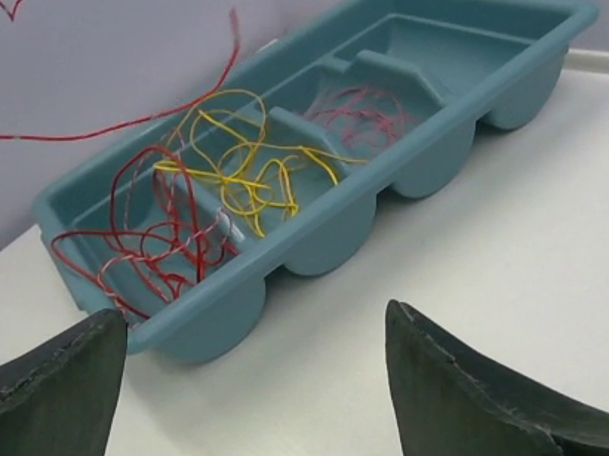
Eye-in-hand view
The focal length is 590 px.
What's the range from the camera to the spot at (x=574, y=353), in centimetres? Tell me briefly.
The distance from the camera to the spot at (x=574, y=353) is 39.2 cm.
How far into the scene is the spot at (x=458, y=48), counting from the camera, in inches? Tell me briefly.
Measured from the camera, the spot at (x=458, y=48) is 26.2 in away.
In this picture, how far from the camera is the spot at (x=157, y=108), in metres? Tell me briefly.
Measured from the camera, the spot at (x=157, y=108) is 0.852 m away.
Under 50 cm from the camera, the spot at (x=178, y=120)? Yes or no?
No
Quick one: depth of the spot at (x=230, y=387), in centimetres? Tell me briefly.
The spot at (x=230, y=387) lies at roughly 45.2 cm from the camera.
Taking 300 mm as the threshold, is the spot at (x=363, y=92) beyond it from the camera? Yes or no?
Yes
